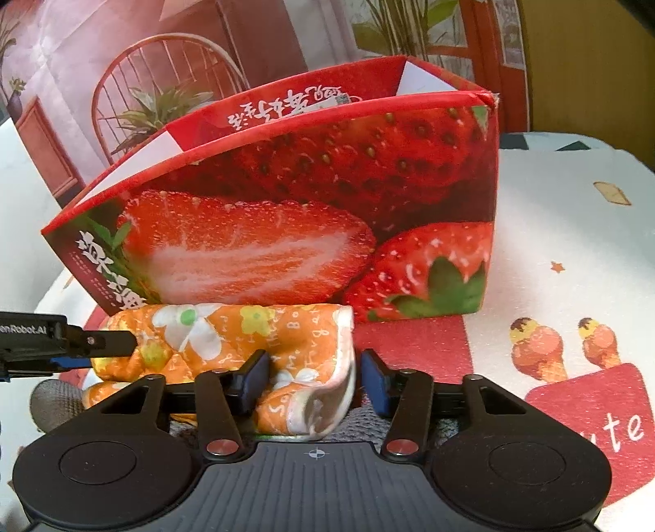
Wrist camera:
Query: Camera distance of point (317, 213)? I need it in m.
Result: 0.135
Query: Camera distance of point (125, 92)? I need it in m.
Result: 0.467
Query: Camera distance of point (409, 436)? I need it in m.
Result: 0.060
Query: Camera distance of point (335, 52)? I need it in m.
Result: 0.403
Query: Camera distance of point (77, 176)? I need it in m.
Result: 0.630
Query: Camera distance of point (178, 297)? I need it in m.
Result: 0.199
